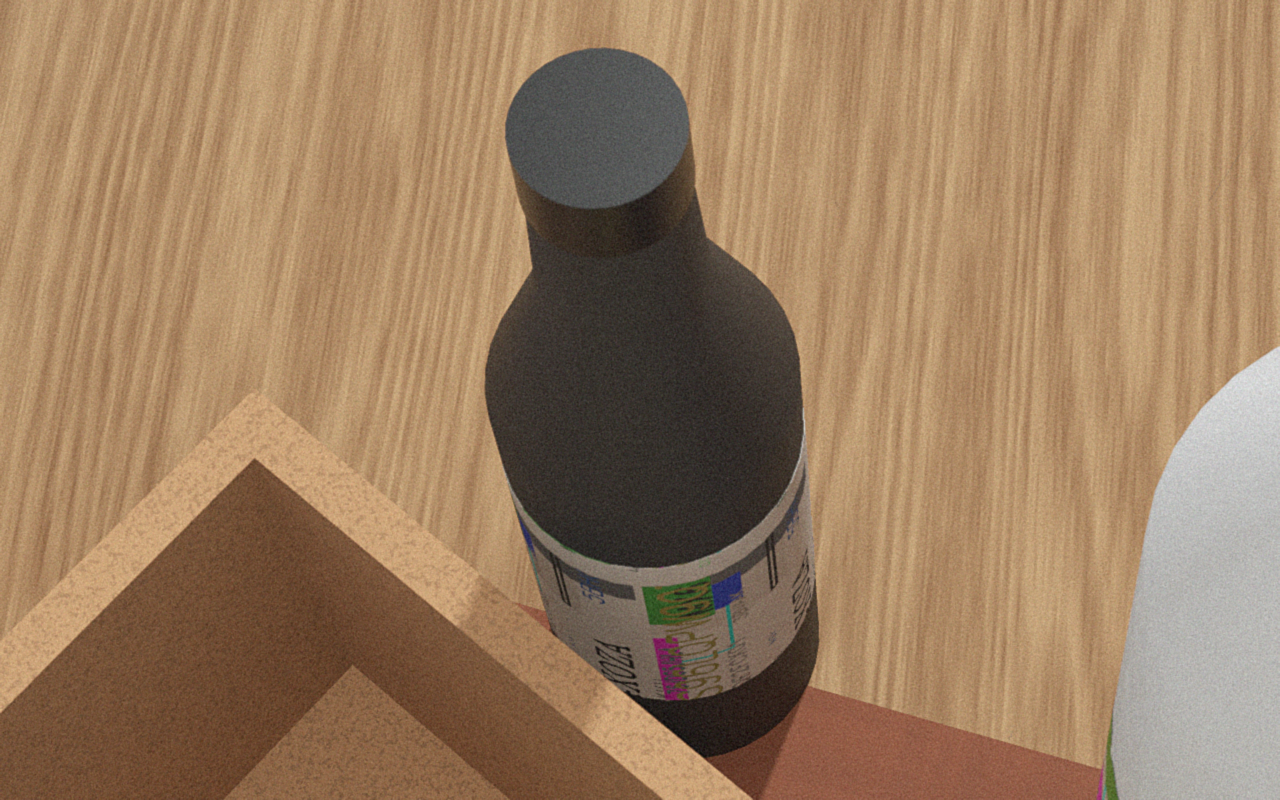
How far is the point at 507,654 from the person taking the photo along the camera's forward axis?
575mm

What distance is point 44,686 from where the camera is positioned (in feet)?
1.922

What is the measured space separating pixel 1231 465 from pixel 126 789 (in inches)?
11.53

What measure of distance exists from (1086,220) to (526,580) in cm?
16.2

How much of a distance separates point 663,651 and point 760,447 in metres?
0.077

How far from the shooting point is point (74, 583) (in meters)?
0.588

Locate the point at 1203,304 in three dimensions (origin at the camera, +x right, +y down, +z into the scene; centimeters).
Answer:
(13.4, -2.3, 72.8)

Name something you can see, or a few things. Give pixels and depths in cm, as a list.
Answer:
- bottle [651, 414]: 54.5 cm

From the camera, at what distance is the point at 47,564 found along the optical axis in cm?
72.3

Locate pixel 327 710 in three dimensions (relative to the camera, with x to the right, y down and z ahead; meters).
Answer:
(-0.071, 0.071, 0.698)

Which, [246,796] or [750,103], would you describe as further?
[750,103]

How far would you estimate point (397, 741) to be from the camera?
693mm

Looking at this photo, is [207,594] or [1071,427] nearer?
[207,594]

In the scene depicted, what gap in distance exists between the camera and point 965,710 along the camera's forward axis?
0.690m

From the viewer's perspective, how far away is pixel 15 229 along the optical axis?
763 millimetres

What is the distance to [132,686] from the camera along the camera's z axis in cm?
61.7

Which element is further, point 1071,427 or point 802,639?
point 1071,427

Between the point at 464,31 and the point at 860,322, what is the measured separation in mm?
131
